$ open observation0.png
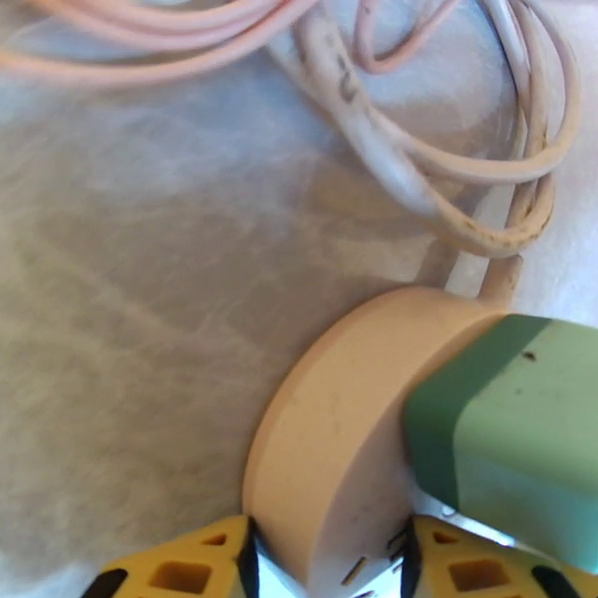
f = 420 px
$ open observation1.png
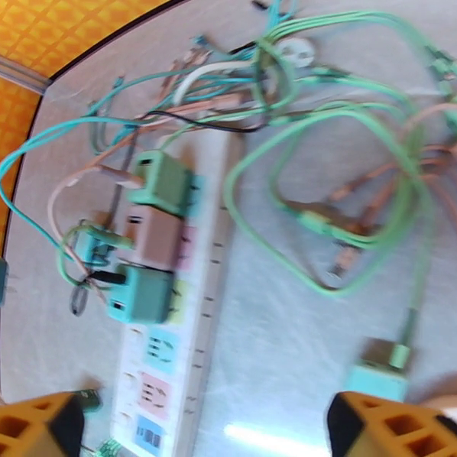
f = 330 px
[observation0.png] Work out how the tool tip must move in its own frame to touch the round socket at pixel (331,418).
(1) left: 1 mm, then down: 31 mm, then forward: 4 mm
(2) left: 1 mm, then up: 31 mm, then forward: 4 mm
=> 2
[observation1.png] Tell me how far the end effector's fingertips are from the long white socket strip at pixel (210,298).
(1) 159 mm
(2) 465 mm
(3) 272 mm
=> 1
